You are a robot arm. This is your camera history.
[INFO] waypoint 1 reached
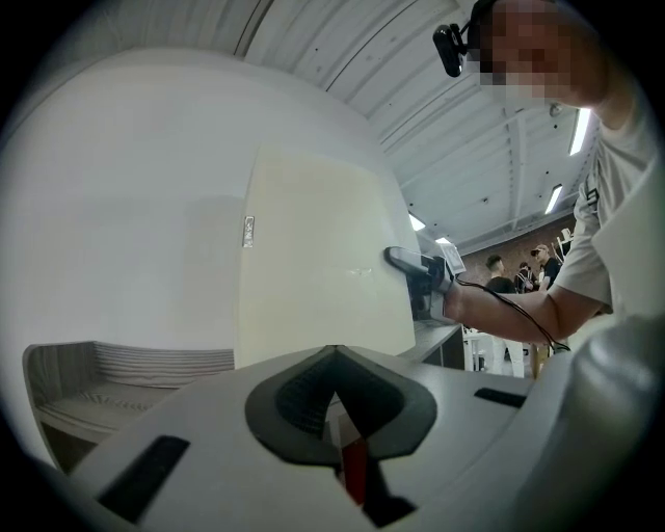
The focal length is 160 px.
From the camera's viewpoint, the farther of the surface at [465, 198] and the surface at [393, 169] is the surface at [465, 198].
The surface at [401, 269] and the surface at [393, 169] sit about 204.8 cm from each other.
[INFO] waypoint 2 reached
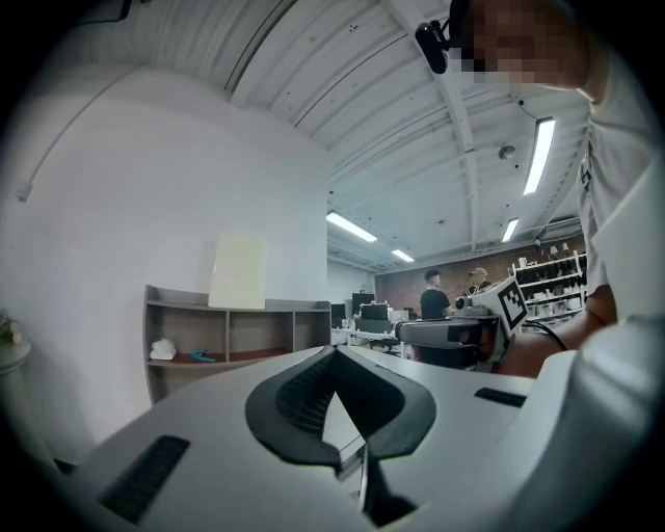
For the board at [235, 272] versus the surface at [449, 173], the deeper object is the surface at [449, 173].
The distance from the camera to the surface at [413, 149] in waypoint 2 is 147.1 cm.
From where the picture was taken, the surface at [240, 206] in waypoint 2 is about 78.1 cm away.
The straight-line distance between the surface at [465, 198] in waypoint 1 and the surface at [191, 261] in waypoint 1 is 357.5 cm.
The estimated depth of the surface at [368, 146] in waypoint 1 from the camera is 79.9 cm.
